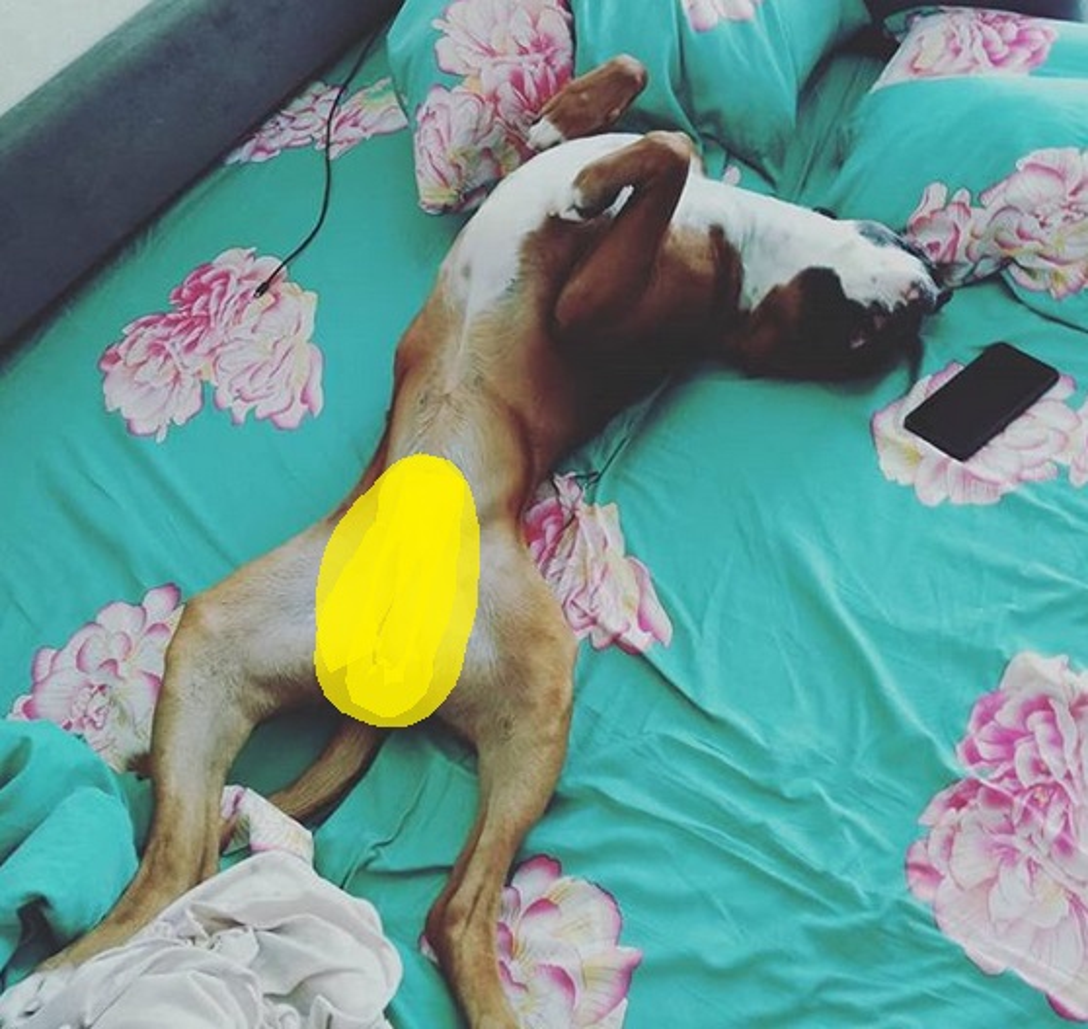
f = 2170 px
How far is the black smartphone from me, looking through this camera (meters)? Tell me briefly.

It's 2.09 meters away.

need width of the black smartphone
[meters] Tell me briefly.

Around 0.07 meters across.

Roughly how long would you say the black smartphone is (meters)? Tell me briefly.

Around 0.14 meters long.

